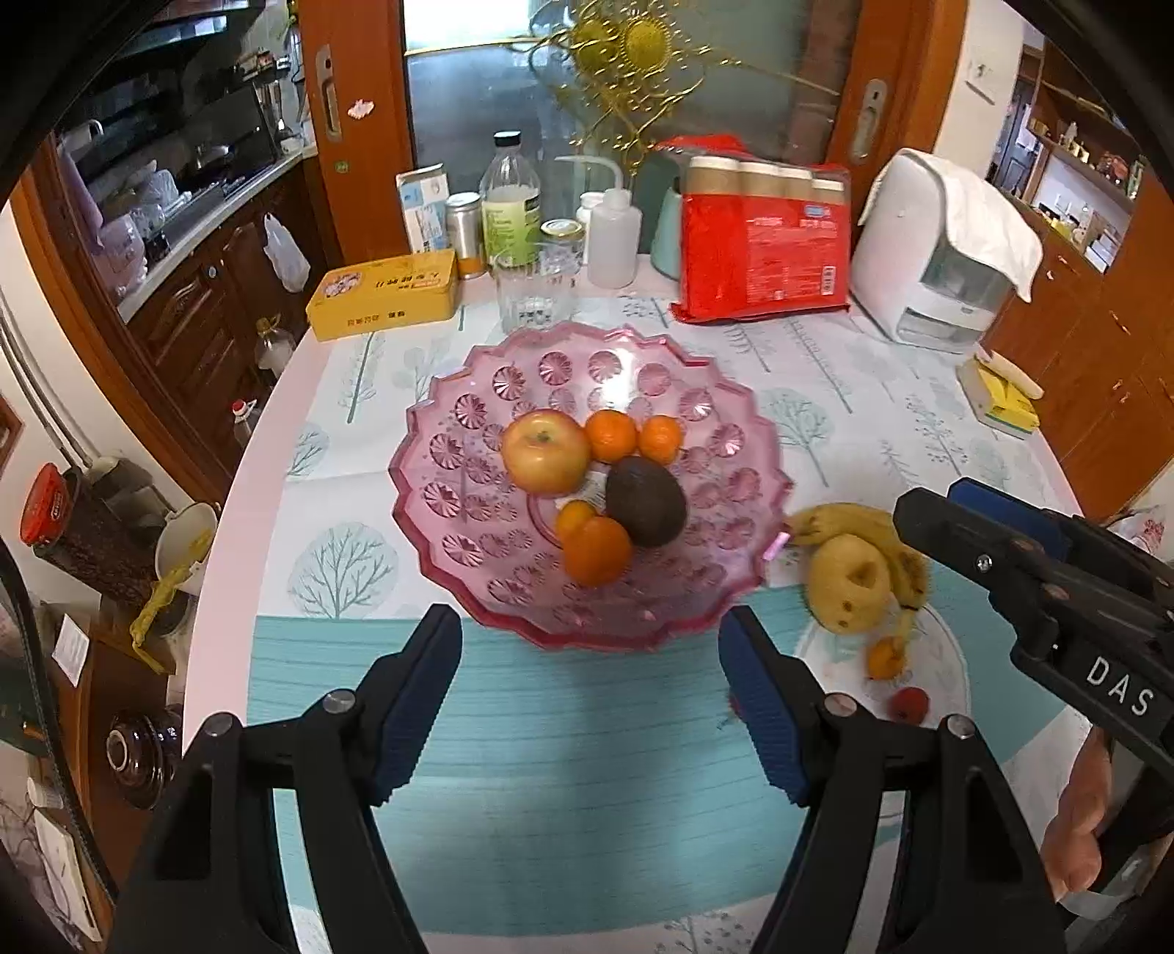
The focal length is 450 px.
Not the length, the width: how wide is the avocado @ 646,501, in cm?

Around 7 centimeters.

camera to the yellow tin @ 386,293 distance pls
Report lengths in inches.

Around 17 inches.

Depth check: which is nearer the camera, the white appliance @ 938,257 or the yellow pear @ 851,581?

The yellow pear.

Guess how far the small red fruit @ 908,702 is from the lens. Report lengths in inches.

Around 10 inches.

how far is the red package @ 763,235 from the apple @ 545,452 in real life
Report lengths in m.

Around 0.37 meters.

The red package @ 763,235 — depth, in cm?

Around 42 centimeters.

